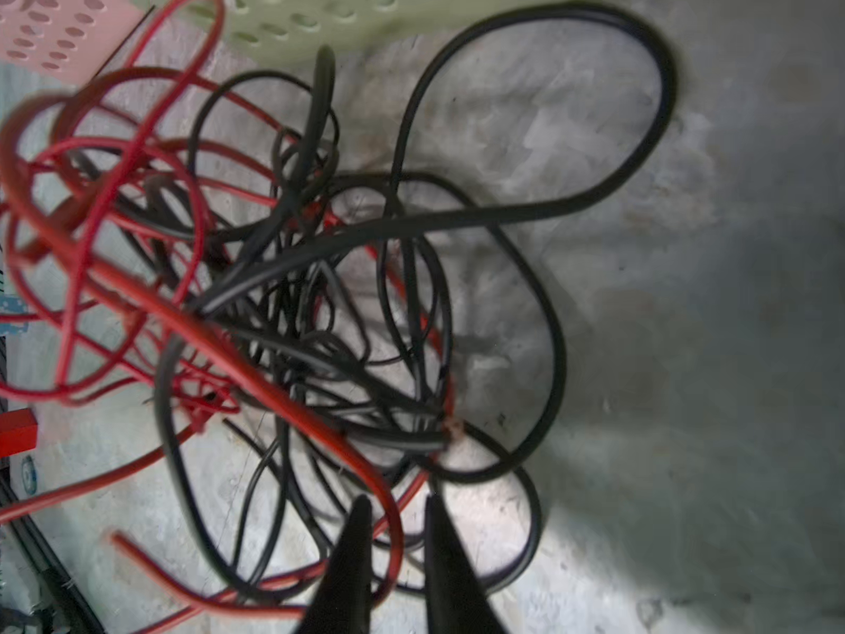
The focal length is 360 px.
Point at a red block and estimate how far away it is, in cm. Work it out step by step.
Pixel: (14, 426)
Edge pixels: (7, 412), (17, 452)
Span in pixels = √((17 - 7)² + (452 - 412)²) = 41 px
Actual span ≈ 4.0 cm
Distance from the camera = focal length · actual span / span in pixels = 360 · 4.0 / 41 = 35.1 cm
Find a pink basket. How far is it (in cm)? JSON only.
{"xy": [60, 38], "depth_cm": 21.1}
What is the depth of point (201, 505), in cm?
20.6
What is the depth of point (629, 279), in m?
0.090
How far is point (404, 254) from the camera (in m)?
0.109
